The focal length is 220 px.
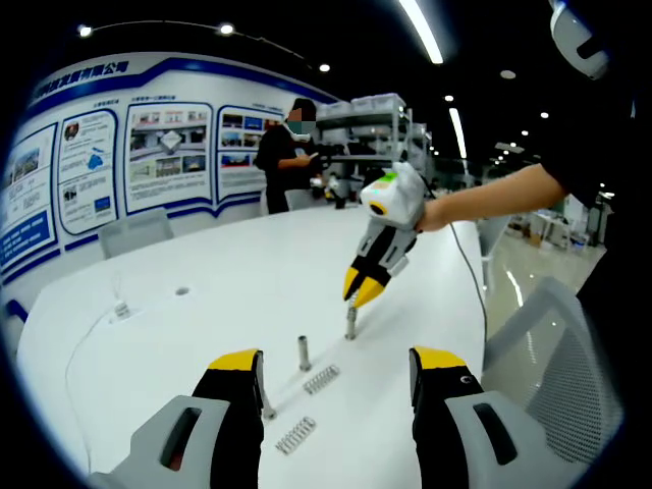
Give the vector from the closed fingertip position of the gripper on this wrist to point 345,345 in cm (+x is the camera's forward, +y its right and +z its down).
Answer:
(19.6, 1.8, 9.1)

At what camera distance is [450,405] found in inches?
1.97

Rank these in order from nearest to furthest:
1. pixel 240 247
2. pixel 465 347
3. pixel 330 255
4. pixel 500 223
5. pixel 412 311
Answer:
1. pixel 465 347
2. pixel 412 311
3. pixel 330 255
4. pixel 240 247
5. pixel 500 223

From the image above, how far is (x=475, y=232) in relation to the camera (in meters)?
1.042

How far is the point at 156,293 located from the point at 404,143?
10.497ft

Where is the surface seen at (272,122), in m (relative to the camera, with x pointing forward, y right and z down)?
(2.314, -0.752, -1.601)

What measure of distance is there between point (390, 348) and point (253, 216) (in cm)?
249.3

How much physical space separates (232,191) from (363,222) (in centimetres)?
171.0

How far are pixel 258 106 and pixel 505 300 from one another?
11.563ft

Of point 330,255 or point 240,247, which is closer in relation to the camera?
point 330,255

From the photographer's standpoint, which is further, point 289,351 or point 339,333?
point 339,333

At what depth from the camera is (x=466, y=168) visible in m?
4.341

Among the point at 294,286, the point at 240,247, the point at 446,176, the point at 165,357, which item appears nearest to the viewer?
the point at 165,357

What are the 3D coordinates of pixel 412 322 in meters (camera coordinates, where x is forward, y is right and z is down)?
(0.363, 0.147, 0.134)

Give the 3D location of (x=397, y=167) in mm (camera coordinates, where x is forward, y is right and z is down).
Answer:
(256, 85, -106)

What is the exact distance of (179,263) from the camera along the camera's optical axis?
1.882ft

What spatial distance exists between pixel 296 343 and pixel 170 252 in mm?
685

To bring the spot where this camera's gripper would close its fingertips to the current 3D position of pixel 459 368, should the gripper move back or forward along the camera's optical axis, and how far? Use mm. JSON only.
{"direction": "back", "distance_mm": 42}

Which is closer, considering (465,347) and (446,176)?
(465,347)

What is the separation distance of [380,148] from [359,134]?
1298mm

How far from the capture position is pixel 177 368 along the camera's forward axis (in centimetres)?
22.3

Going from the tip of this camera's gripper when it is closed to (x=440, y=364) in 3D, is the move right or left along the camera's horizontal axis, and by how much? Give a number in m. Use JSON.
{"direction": "right", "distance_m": 0.046}

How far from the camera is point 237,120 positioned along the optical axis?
6.354ft

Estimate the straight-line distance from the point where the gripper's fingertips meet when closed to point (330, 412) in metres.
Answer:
0.155

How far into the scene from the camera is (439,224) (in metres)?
0.301

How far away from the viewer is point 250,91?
190.2 cm

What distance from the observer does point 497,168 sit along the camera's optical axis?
4065 mm
